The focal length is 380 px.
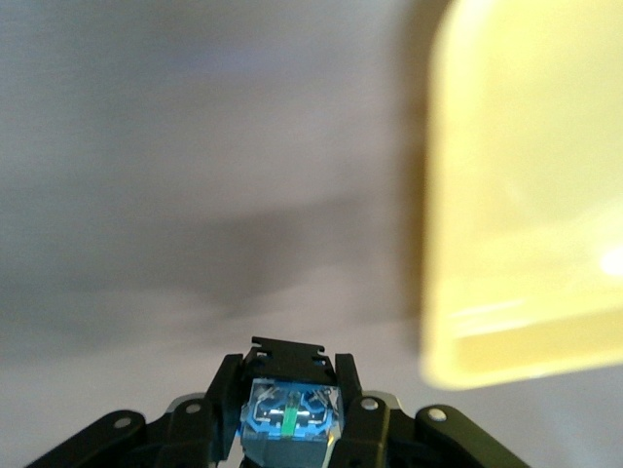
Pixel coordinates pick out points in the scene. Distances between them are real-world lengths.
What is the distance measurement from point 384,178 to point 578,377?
289 millimetres

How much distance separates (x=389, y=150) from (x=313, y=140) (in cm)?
3.6

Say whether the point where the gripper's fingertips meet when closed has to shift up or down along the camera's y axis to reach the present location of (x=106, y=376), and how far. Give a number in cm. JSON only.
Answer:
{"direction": "down", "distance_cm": 4.1}

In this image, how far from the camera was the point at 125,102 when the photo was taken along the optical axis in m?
0.153

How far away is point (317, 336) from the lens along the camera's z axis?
25.9 cm

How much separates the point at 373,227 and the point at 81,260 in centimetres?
15.8

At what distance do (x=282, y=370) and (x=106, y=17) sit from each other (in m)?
0.143

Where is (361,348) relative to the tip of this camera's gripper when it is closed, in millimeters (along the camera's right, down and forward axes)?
(45, 22, 107)

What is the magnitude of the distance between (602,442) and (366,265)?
0.418m

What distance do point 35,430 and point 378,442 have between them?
334mm

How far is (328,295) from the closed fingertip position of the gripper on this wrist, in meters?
0.077

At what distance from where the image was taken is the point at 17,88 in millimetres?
146

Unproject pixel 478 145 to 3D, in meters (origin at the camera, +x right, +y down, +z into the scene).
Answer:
(0.079, -0.043, 0.179)

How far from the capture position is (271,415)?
0.444ft

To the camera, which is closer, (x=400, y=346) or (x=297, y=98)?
(x=297, y=98)

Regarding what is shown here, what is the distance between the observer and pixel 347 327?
25.5 centimetres

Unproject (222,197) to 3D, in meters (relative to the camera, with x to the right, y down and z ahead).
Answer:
(-0.045, -0.019, 0.185)

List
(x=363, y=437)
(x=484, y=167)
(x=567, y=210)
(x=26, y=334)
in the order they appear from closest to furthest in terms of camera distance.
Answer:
(x=363, y=437)
(x=484, y=167)
(x=567, y=210)
(x=26, y=334)

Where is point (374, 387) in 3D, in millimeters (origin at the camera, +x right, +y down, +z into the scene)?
(49, 124, 306)

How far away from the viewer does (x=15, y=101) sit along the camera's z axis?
0.489 feet

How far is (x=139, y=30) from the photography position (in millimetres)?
138

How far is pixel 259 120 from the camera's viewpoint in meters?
0.163

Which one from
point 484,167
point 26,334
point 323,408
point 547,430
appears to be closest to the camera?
point 323,408

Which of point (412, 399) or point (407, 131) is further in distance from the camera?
point (412, 399)

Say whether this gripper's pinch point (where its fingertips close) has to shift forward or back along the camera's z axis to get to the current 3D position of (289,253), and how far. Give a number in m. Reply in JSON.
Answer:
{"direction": "forward", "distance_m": 0.047}

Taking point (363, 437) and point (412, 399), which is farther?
point (412, 399)

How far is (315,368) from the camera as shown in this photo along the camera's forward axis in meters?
0.143
